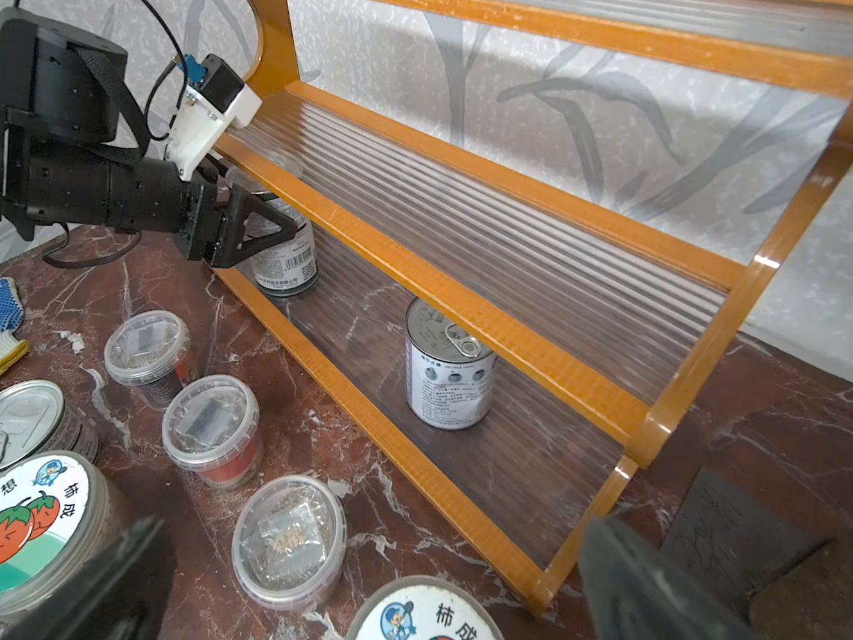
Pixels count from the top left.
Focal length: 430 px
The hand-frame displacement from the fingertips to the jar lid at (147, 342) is 20.7 cm left, 12.6 cm down and 26.3 cm forward.
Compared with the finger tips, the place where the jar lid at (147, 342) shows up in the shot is higher.
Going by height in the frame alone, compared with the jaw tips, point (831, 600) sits lower.
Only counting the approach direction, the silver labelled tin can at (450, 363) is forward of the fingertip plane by 18.8 cm.
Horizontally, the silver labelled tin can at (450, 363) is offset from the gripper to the right.
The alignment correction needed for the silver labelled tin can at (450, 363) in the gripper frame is 5.1 cm right and 9.3 cm down.
